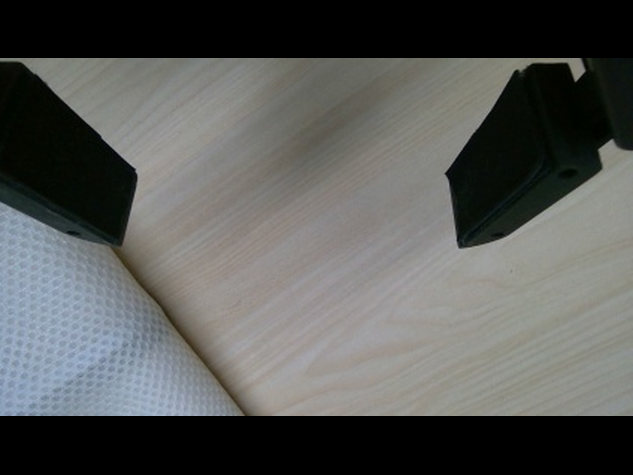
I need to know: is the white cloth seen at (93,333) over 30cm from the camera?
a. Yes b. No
b
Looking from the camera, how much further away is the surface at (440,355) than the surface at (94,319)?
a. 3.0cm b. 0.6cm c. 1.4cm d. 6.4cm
a
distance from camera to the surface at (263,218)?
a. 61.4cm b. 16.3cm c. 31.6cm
b
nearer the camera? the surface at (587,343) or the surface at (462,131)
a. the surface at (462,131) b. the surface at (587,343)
a
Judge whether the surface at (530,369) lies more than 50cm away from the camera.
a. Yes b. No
b
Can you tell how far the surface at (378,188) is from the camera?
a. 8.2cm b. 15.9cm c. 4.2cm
b
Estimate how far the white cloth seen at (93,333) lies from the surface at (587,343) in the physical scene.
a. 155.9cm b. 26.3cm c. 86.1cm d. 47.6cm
b
